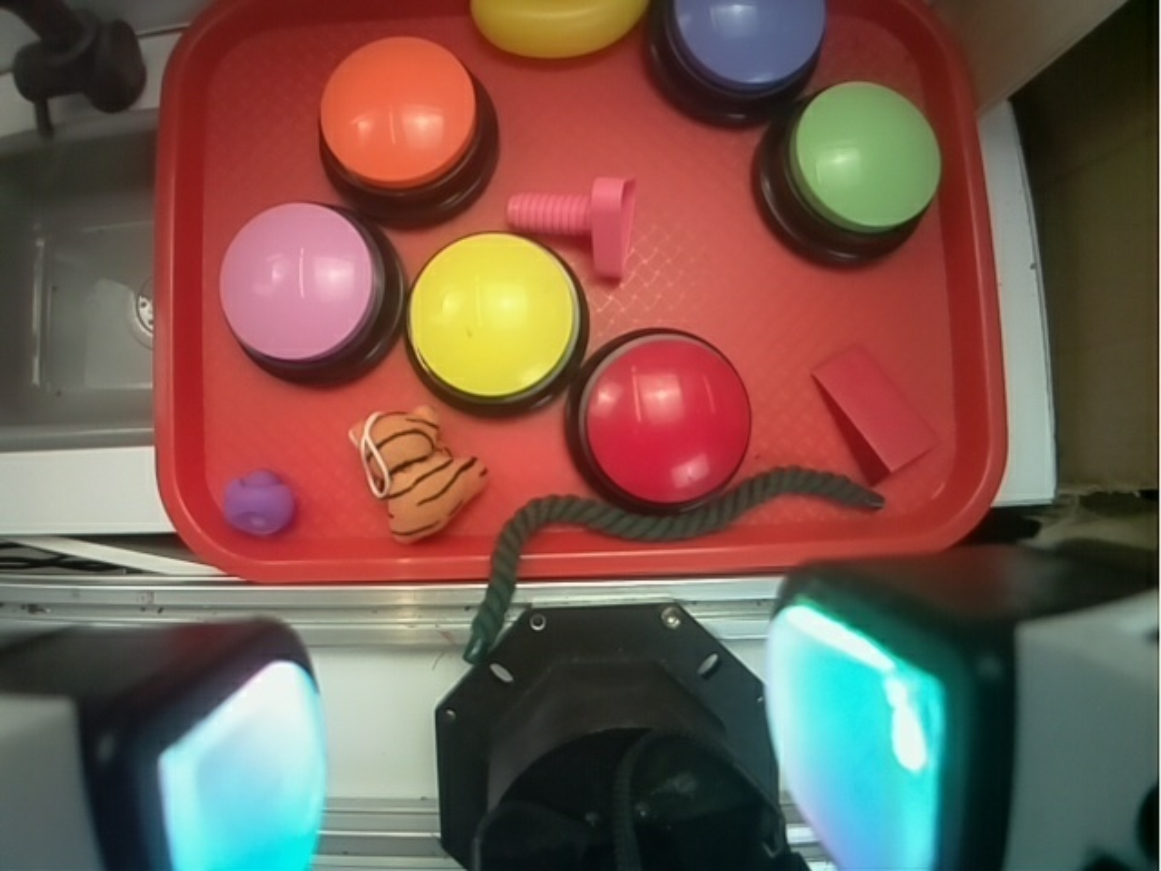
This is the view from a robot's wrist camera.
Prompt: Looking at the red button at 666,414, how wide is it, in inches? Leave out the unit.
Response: 3.1

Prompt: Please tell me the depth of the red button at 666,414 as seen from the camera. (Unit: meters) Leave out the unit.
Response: 0.257

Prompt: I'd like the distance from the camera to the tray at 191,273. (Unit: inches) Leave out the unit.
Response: 11.6

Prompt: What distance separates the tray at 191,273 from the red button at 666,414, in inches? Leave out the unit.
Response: 9.7

